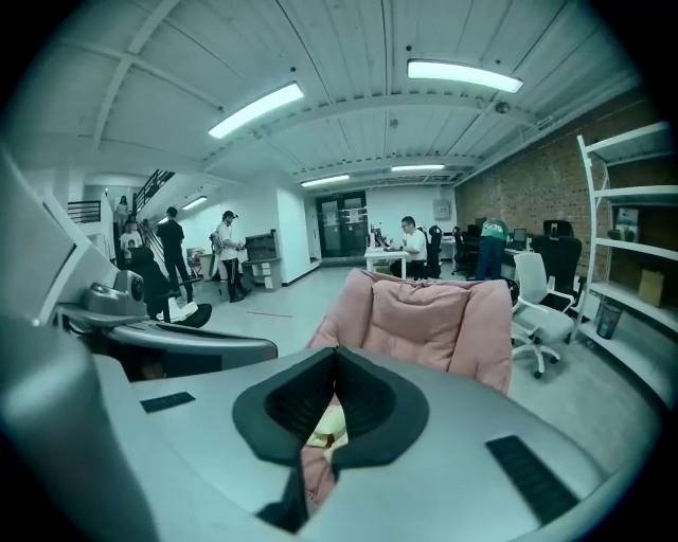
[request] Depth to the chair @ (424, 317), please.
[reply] 50.8 cm
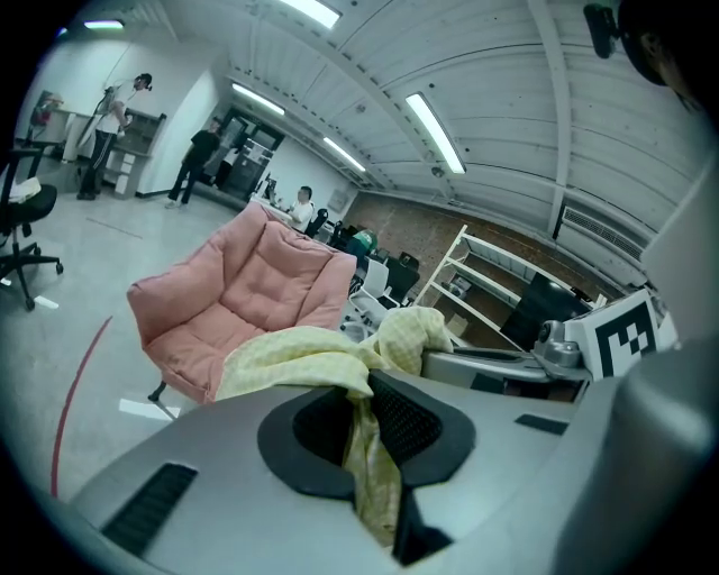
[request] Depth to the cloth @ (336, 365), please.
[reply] 9.3 cm
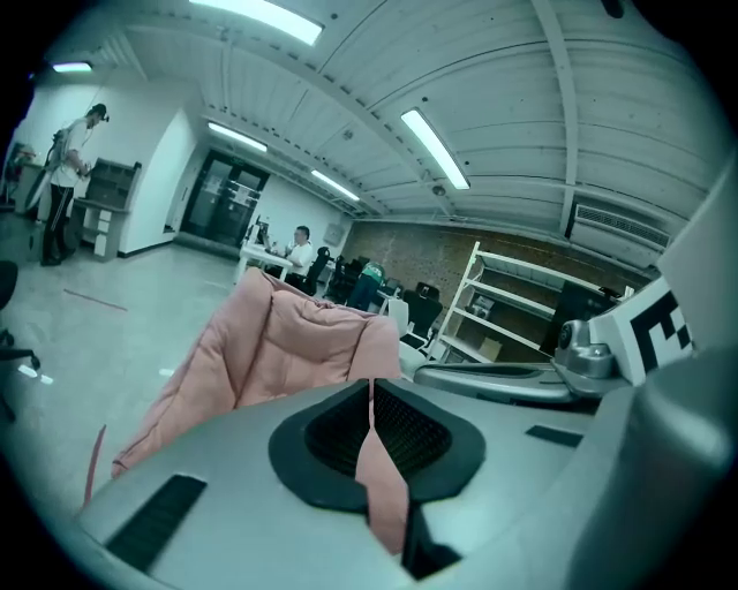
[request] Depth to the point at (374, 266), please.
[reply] 289.4 cm
